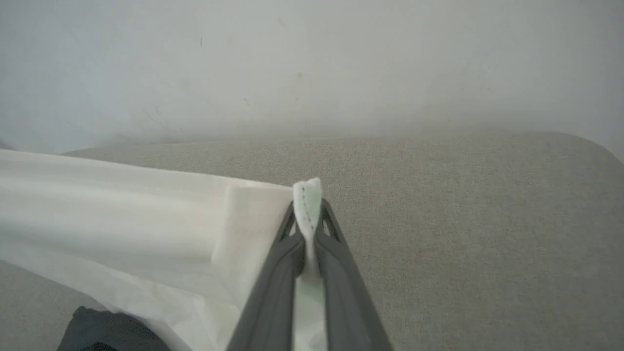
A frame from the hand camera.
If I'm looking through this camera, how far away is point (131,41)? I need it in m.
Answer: approx. 0.403m
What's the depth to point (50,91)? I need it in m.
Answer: approx. 0.531m
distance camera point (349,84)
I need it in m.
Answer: approx. 0.418m
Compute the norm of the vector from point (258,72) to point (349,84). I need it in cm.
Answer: approx. 16.0cm
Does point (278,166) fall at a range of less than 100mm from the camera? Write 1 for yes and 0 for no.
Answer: 0
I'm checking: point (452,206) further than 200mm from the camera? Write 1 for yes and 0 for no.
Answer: 1
